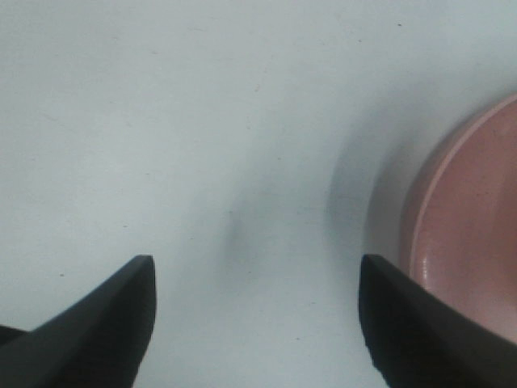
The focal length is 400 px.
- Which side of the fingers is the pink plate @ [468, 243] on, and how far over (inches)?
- right by 4.9 inches
